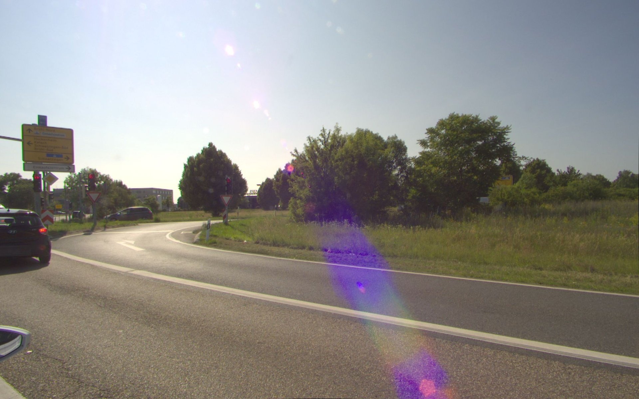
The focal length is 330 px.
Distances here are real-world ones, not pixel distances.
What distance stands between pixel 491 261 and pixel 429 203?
18.5 meters

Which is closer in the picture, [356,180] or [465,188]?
[356,180]

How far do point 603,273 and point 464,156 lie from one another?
70.8 feet

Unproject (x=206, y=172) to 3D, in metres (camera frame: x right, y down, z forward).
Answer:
(-15.82, -4.48, 45.51)

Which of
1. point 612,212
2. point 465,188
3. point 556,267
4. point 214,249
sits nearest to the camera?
point 556,267

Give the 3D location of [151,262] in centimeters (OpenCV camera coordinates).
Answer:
(-465, 152, 904)

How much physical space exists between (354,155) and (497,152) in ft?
48.5

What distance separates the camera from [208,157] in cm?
4717

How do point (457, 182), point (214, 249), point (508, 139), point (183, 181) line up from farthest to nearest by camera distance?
point (183, 181) > point (508, 139) > point (457, 182) > point (214, 249)

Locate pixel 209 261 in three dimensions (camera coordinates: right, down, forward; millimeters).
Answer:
(-3113, 1522, 9238)

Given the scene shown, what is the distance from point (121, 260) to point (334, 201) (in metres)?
15.6

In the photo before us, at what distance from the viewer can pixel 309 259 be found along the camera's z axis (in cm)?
980

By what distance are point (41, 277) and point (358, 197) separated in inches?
737

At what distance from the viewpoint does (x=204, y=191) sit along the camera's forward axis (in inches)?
1841

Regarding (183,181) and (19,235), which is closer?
(19,235)

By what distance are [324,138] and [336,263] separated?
1701cm

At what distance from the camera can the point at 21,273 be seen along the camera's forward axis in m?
7.43

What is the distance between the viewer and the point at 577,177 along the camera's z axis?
52245 millimetres

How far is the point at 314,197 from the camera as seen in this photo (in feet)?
74.2

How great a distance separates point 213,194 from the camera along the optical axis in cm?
4611

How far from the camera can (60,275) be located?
7.33 m

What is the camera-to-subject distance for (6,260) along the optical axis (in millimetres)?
9279

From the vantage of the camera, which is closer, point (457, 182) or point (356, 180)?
point (356, 180)
